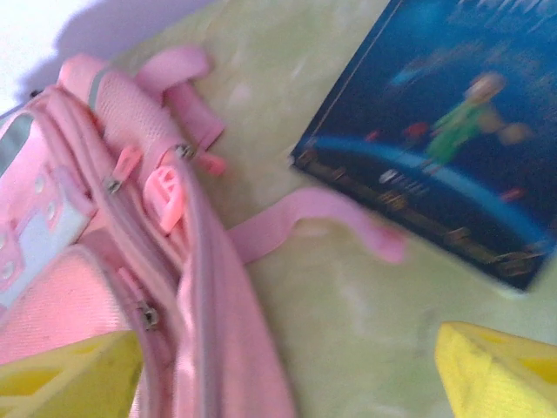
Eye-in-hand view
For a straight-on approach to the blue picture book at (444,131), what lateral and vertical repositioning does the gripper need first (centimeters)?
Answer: Right 8.3 cm; up 3.6 cm
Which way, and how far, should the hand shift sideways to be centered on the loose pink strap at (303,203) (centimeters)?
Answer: Right 1.2 cm
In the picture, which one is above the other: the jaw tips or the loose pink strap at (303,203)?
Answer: The loose pink strap at (303,203)
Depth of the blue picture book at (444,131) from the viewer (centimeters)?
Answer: 17.6 cm
